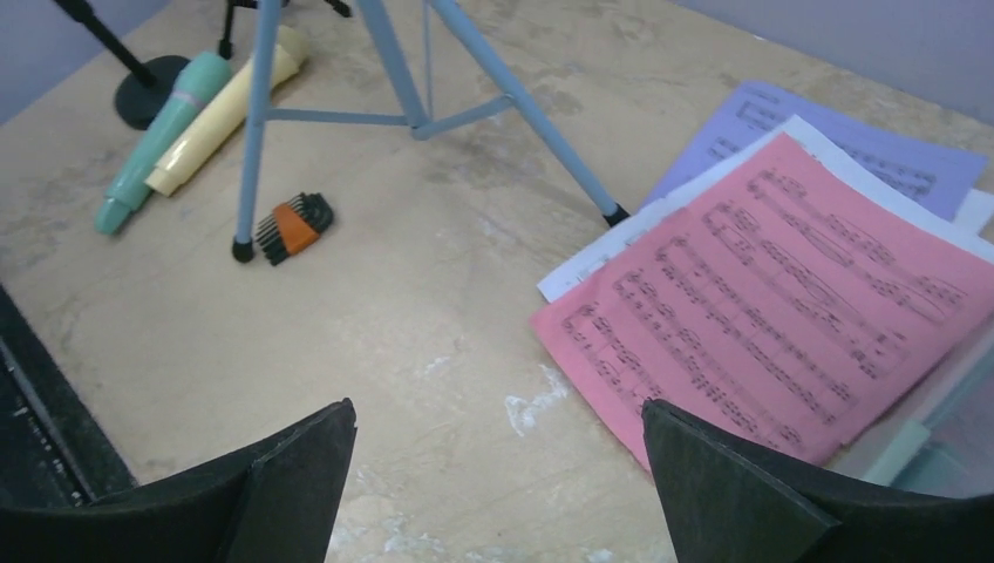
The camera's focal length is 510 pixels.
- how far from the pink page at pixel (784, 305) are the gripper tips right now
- 0.34 meters
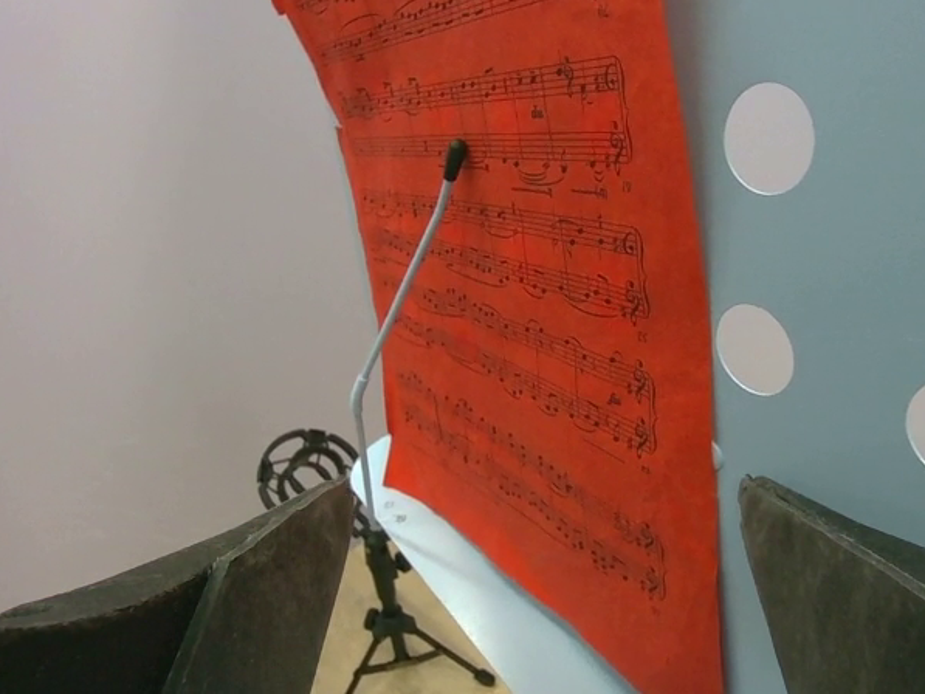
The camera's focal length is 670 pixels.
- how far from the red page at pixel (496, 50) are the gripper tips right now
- 0.12 meters
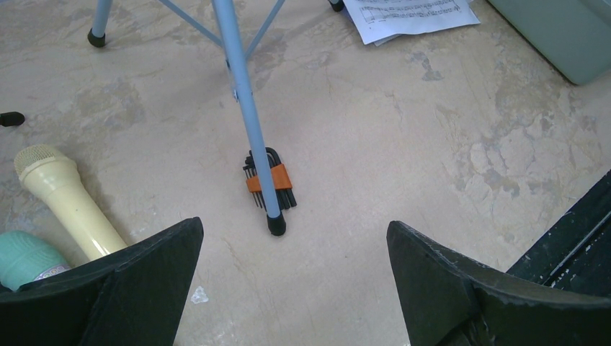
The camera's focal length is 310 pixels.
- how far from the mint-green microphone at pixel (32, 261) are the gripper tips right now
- 0.29 meters
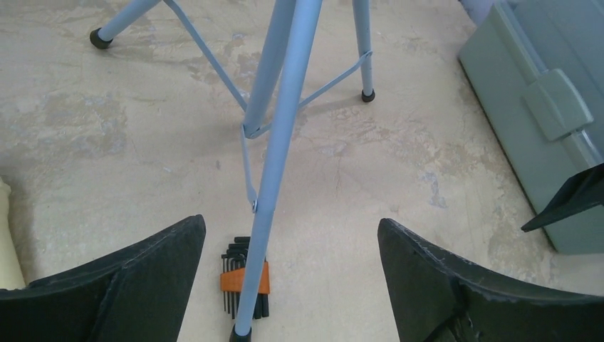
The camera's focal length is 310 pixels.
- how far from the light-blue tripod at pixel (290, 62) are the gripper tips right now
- 0.09 meters
